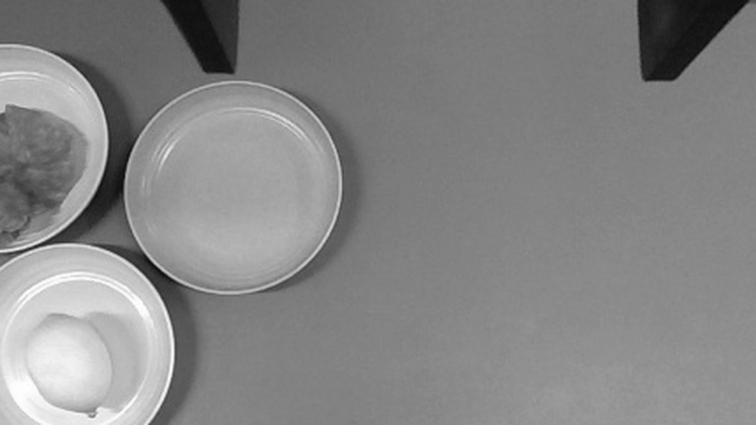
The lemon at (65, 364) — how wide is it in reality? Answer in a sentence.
The physical width of the lemon at (65, 364) comes out to 72 millimetres.
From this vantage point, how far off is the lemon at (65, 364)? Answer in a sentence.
Measured from the camera, the lemon at (65, 364) is 567 millimetres away.
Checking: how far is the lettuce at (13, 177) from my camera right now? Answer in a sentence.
The depth of the lettuce at (13, 177) is 626 millimetres.
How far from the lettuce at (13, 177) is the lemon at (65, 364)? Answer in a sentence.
The estimated distance from the lettuce at (13, 177) to the lemon at (65, 364) is 193 millimetres.
